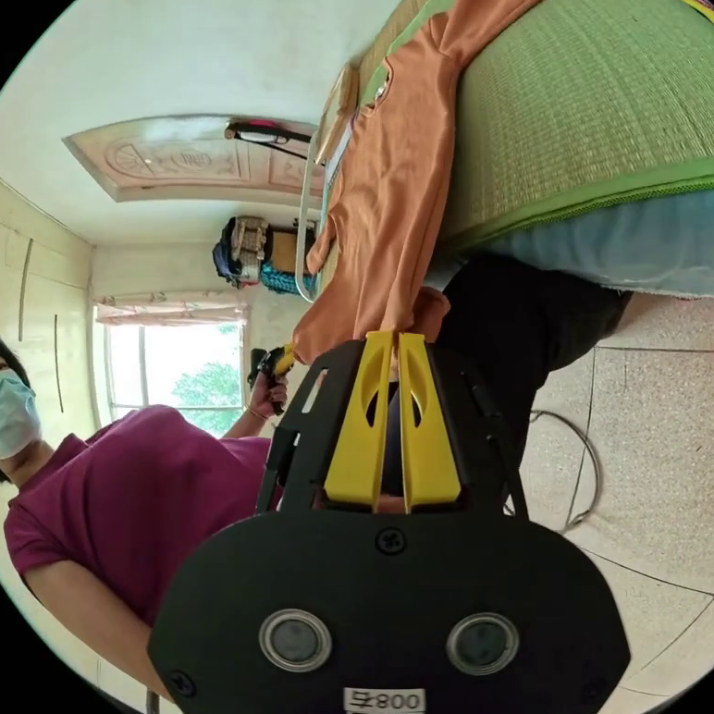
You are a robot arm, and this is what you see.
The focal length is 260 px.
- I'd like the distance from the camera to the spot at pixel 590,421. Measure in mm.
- 506 millimetres
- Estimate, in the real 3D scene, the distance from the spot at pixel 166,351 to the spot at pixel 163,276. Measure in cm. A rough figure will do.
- 92 centimetres
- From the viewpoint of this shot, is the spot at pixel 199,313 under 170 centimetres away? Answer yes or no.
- no
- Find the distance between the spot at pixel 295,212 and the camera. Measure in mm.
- 2085 millimetres
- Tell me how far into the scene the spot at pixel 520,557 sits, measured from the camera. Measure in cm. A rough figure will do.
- 4 centimetres
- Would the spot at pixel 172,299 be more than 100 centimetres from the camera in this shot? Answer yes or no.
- yes
